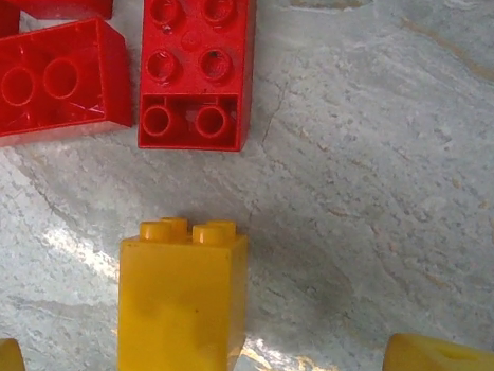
1. Nudge the red lego located at (54, 83) a little leftward in the picture: are the long yellow lego located at (181, 277) and the red lego located at (54, 83) then closer together or further apart?
a) further apart
b) closer together
a) further apart
2. With y pointing up, when moving the mouse from the long yellow lego located at (181, 277) to the red lego located at (54, 83), is the vertical offset negative or positive?
a) positive
b) negative
a) positive
3. If a visual-servo error is the long yellow lego located at (181, 277)'s pixel position minus the red lego located at (54, 83)'s, does the x part of that error point right or left?
a) left
b) right
b) right
4. If this photo were turned upside down, which would then appear lower in it: the red lego located at (54, 83) or the long yellow lego located at (181, 277)?
a) the long yellow lego
b) the red lego
b) the red lego
